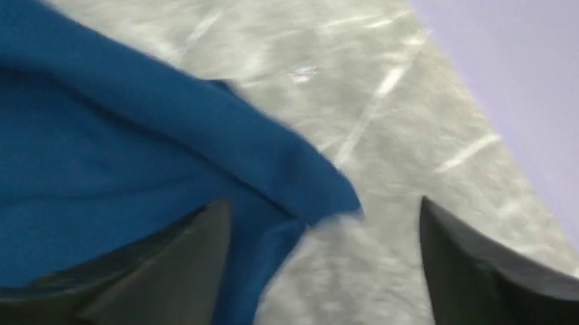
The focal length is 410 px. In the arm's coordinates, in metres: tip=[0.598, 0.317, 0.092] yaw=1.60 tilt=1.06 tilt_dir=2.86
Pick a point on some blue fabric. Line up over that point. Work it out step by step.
Blue fabric: pixel (116, 143)
Going straight down, the gripper lands at: (270, 205)
Offset right in the image ≈ -0.067 m
Offset up in the image ≈ 0.026 m
Image right, in the arm's axes = (cos(yaw), sin(yaw)) = (cos(1.60), sin(1.60)) = (-0.029, 1.000)
Image up, in the arm's axes = (-sin(yaw), cos(yaw)) = (-1.000, -0.029)
Move = offset right · image right + offset up · image up = -0.067 · (-0.029, 1.000) + 0.026 · (-1.000, -0.029) = (-0.024, -0.068) m
Goal = tip + move = (0.598, 0.317) + (-0.024, -0.068) = (0.574, 0.249) m
Distance to move = √((-0.024)² + (-0.068)²) = 0.072 m
Lined up already (within 0.02 m)? 0.072 ≥ 0.02, so no
